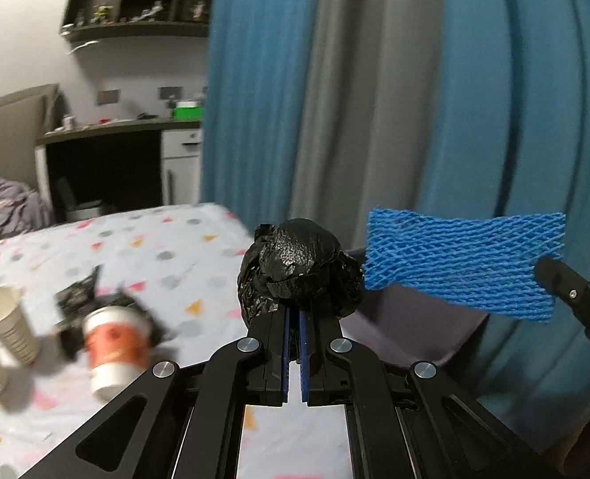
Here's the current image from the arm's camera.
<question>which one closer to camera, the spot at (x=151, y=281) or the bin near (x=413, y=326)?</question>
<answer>The spot at (x=151, y=281)</answer>
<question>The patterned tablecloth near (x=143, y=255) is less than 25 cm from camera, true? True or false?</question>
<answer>False</answer>
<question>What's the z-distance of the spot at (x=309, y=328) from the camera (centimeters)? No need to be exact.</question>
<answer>Approx. 9 cm</answer>
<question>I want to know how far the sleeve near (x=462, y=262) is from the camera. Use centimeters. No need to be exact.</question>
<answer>Approx. 18 cm</answer>
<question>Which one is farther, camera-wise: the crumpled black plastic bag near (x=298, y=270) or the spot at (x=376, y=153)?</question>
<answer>The spot at (x=376, y=153)</answer>
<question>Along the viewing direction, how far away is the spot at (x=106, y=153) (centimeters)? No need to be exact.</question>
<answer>Approx. 120 cm</answer>
